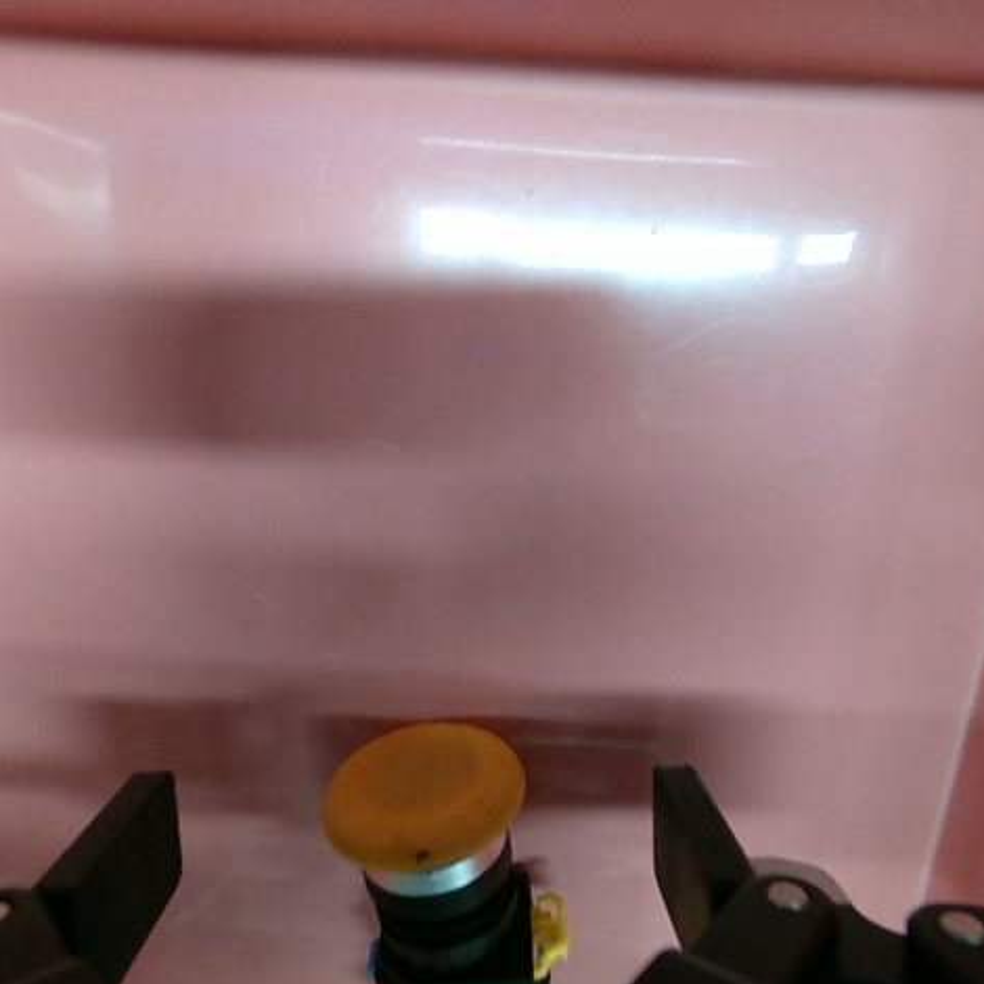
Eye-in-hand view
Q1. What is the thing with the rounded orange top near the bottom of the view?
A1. Possibly a push button or knob

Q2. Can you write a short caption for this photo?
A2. An orange-capped black device sits between dark gripper fingers in front of a glossy pink surface.

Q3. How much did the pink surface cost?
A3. The photo can't tell me that

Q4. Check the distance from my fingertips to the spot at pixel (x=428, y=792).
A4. 0.6 centimeters

